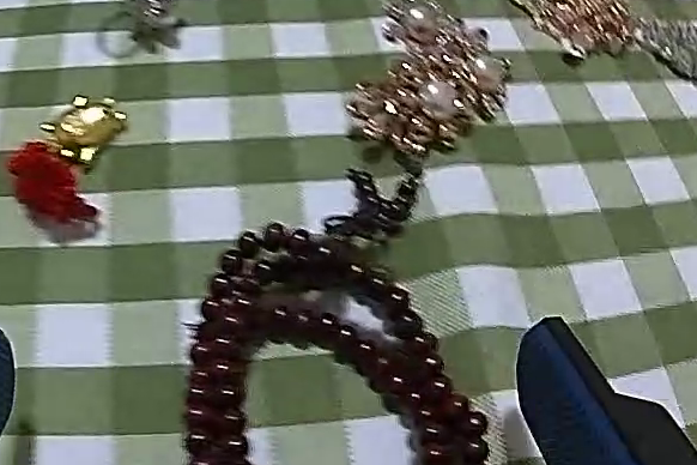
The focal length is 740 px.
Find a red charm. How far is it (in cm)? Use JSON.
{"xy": [43, 177], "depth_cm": 15.1}
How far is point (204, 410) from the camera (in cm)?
12.0
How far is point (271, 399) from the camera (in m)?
0.13
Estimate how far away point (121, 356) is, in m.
0.14
